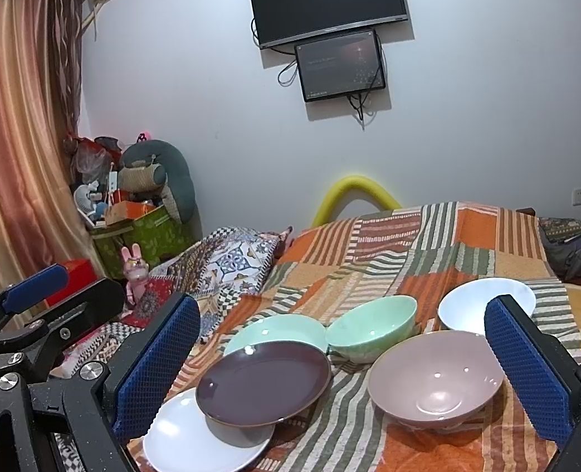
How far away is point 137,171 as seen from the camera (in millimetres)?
1806

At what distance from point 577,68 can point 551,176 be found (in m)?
0.613

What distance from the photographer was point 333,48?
4.616ft

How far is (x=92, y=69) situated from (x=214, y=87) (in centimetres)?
102.1

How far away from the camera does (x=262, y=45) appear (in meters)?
1.492

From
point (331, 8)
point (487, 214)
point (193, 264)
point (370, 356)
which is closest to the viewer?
point (370, 356)

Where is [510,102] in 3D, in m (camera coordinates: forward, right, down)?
(1.335, 1.058, -0.639)

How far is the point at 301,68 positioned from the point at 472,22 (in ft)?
2.873

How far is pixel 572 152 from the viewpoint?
1322 mm

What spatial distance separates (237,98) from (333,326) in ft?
4.886

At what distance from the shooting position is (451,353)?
37.9cm

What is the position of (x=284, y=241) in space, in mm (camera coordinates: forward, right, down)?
(1133, -19, 18)

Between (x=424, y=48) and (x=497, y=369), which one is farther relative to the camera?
(x=424, y=48)

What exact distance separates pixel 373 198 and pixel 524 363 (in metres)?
1.672

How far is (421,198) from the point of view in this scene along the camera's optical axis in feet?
5.415

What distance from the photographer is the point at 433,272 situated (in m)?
0.654

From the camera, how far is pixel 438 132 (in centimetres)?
150.2

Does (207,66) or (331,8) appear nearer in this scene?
(331,8)

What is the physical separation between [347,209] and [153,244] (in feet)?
3.368

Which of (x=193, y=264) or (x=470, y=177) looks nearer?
(x=193, y=264)

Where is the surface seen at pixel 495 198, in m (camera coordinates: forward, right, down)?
(1.545, 1.050, -0.178)

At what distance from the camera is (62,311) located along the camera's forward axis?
0.408ft

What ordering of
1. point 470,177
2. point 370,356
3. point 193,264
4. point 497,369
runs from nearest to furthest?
point 497,369 → point 370,356 → point 193,264 → point 470,177
